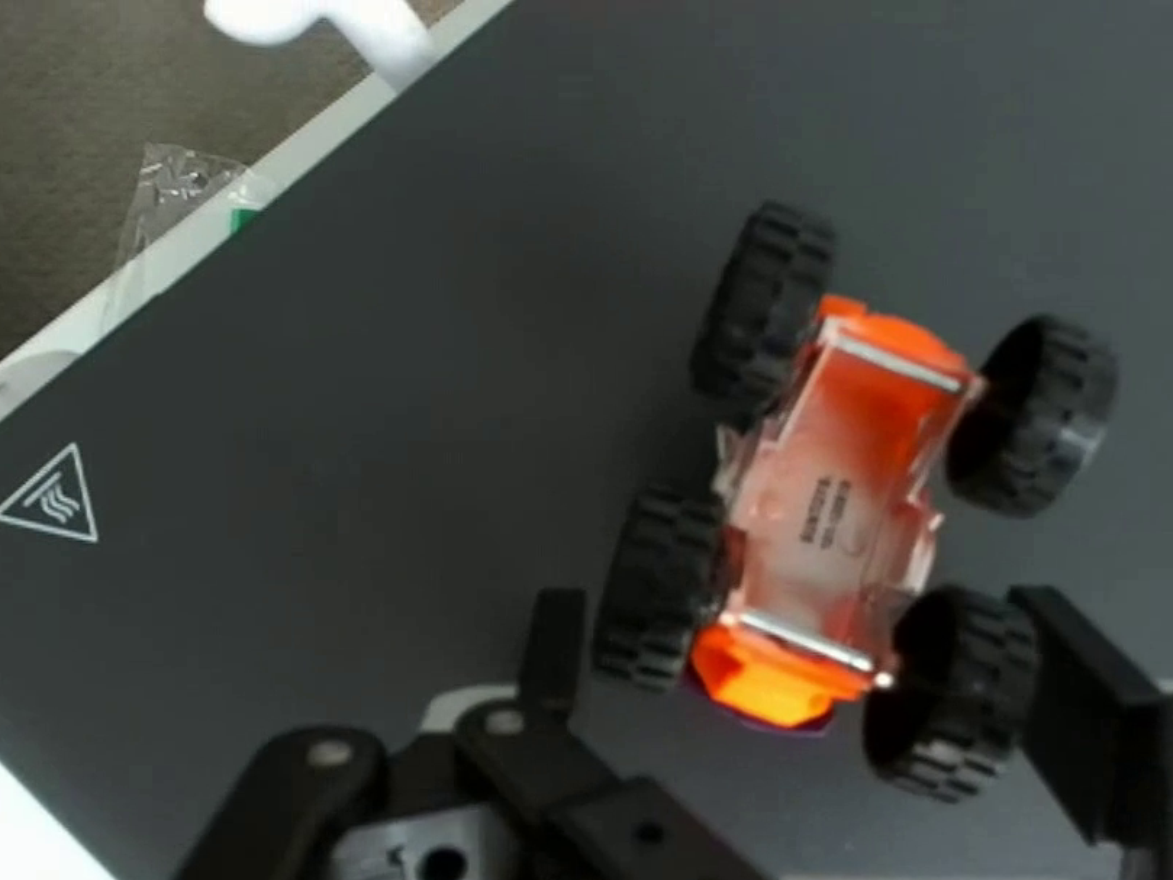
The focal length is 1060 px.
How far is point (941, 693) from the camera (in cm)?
12.9
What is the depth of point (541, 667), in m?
0.136
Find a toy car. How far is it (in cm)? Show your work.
Pixel: (770, 563)
Edge pixels: (778, 726), (932, 335)
Apparent span = sqrt((932 - 778)^2 + (726 - 335)^2) = 420 px
Real span ≈ 5.8 cm
Depth = focal length * real span / apparent span = 1060 * 5.8 / 420 = 14.6 cm
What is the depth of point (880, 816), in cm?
16.9
